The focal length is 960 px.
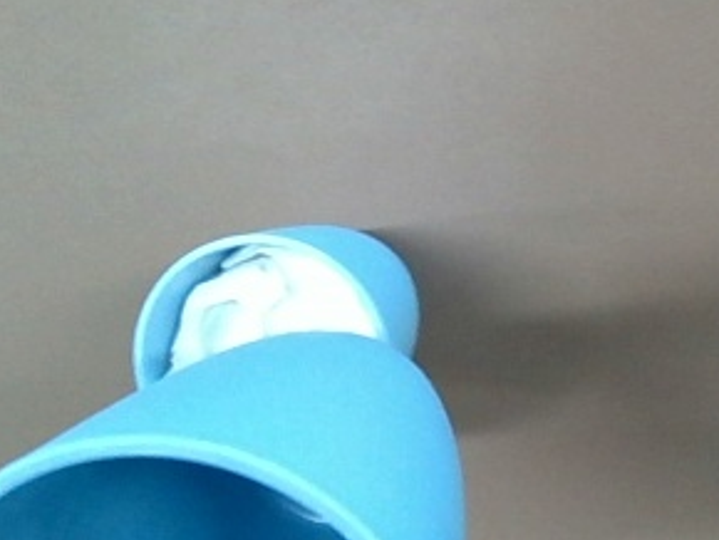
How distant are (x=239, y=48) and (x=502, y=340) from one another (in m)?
0.154

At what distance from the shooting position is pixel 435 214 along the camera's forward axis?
378mm

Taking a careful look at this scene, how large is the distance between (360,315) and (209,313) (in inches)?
1.73

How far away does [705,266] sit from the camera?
1.168 ft

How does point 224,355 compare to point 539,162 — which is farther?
point 539,162

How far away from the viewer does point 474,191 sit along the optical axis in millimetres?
373

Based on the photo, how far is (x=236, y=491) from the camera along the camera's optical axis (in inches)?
8.95

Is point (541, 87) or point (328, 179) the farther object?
point (328, 179)

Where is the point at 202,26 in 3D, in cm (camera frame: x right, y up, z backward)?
(-6.0, 9.5, -38.8)

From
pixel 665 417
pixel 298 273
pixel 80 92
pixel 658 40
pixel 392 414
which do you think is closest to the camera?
pixel 392 414

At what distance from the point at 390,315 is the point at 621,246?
0.355 feet

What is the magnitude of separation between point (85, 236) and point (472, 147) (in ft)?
0.536

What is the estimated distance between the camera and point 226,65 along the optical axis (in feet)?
1.273

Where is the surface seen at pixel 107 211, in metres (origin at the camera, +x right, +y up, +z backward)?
(-0.100, 0.024, -0.410)

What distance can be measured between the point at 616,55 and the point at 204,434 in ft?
0.890

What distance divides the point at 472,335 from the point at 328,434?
0.246 metres

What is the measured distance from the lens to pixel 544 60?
358mm

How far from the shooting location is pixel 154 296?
0.985 feet

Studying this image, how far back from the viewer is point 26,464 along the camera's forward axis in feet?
0.430

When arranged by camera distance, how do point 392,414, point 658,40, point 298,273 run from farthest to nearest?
point 658,40
point 298,273
point 392,414

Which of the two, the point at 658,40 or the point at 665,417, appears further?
the point at 665,417

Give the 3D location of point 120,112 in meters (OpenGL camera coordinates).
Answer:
(-0.093, 0.063, -0.402)

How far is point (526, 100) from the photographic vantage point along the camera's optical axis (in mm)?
362
